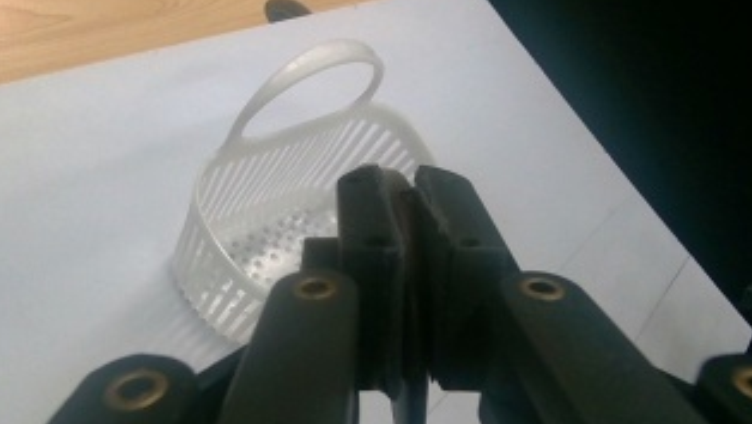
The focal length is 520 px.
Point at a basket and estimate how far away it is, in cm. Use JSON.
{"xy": [252, 226], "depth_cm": 32.1}
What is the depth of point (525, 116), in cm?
52.0
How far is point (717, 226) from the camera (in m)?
0.726
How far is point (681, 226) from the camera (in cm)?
69.0
